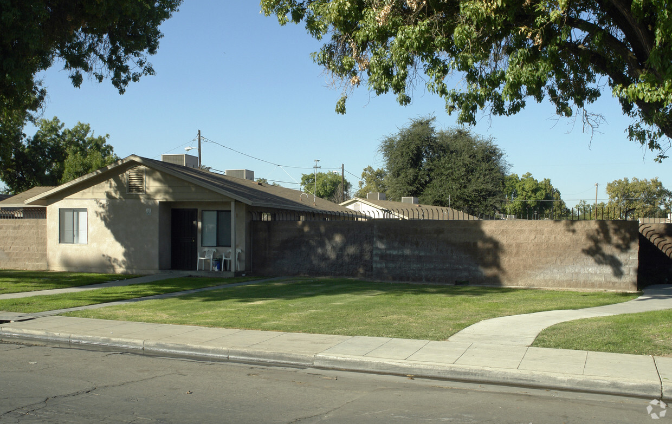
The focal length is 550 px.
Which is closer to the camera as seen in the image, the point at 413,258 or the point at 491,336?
the point at 491,336

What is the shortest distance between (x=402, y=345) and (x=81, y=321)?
6.84 metres

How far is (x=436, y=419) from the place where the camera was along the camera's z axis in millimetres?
5551

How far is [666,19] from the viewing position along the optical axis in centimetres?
822

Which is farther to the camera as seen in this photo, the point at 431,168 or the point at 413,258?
the point at 431,168

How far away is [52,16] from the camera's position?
667 inches

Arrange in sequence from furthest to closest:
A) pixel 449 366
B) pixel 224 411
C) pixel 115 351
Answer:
1. pixel 115 351
2. pixel 449 366
3. pixel 224 411

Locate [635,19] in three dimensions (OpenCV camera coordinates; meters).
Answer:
(5.06, -3.25, 9.20)

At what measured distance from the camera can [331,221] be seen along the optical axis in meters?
19.8

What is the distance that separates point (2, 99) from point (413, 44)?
13.1 meters

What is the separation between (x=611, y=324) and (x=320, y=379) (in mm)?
5869

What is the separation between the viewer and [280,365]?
8.13 metres

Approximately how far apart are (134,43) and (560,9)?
51.3 ft

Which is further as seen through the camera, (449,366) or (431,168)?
(431,168)

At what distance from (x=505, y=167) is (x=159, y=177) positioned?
3517cm

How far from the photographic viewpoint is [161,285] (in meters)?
17.7

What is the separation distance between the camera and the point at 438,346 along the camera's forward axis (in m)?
8.64

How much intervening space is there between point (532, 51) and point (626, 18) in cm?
180

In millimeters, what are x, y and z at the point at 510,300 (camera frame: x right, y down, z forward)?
(4365, 2227, 13656)

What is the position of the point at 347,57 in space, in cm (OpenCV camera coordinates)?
(27, -354, 1248)

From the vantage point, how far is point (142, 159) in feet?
68.6

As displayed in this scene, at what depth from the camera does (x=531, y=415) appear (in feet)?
18.9

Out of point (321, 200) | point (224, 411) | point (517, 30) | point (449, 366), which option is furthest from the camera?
point (321, 200)
